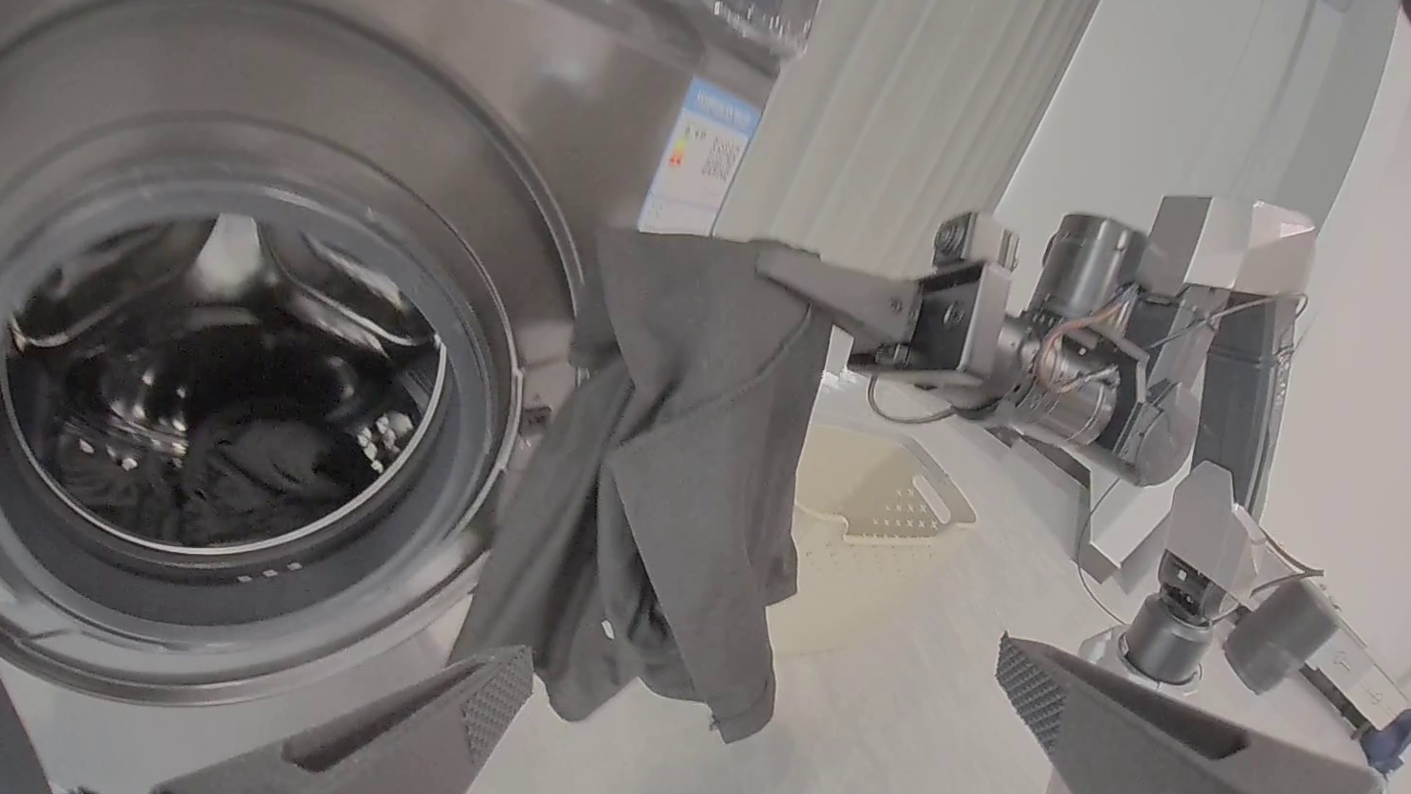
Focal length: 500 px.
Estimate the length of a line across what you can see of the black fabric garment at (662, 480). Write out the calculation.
Real size ≈ 13.8 cm
Opposite edges: (534, 456), (792, 506)
Apparent size = √((792 − 534)² + (506 − 456)²) = 263 px
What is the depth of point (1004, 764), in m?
0.73
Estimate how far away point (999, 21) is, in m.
1.14
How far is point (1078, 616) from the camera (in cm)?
126.3
